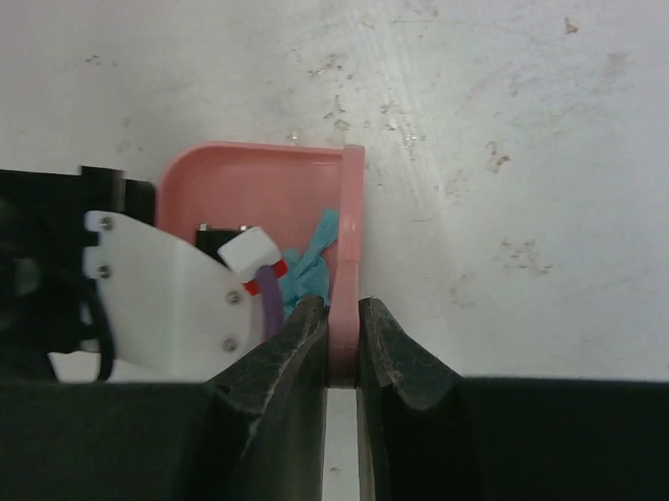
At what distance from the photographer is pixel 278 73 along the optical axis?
30.6cm

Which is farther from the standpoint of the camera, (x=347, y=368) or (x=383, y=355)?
(x=347, y=368)

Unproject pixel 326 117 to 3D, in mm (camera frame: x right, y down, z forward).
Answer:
(-5, -90, 306)

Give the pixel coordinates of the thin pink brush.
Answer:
(350, 230)

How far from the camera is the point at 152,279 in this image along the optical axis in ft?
0.592

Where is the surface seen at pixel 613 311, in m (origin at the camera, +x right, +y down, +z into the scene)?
(0.191, 0.042, 0.303)

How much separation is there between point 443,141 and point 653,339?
200mm

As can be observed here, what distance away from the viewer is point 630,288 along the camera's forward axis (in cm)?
30.0

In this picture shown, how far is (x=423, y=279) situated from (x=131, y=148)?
0.733ft

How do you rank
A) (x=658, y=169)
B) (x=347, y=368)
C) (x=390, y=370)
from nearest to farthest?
1. (x=390, y=370)
2. (x=347, y=368)
3. (x=658, y=169)

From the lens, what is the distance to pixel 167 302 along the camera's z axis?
0.582ft

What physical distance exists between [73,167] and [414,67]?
24.8 cm

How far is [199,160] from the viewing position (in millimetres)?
314

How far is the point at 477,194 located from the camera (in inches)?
11.91

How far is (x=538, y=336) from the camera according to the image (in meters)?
0.309

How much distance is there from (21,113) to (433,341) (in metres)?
0.333

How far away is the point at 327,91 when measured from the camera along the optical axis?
304mm

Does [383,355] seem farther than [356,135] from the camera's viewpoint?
No
